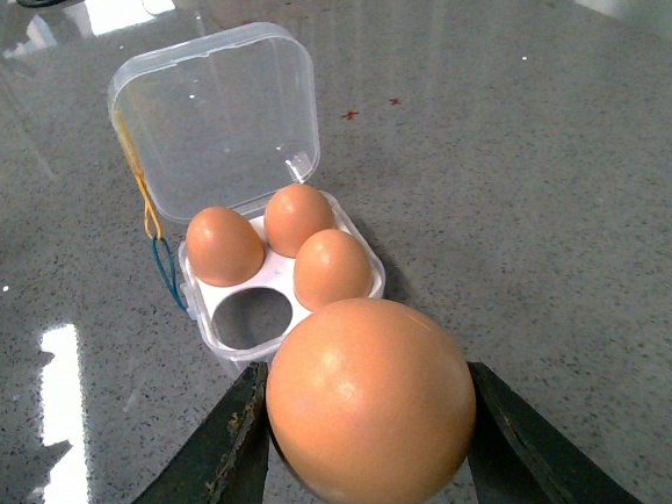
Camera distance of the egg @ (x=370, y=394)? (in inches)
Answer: Roughly 3.1 inches
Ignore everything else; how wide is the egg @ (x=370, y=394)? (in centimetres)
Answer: Roughly 3.9 centimetres
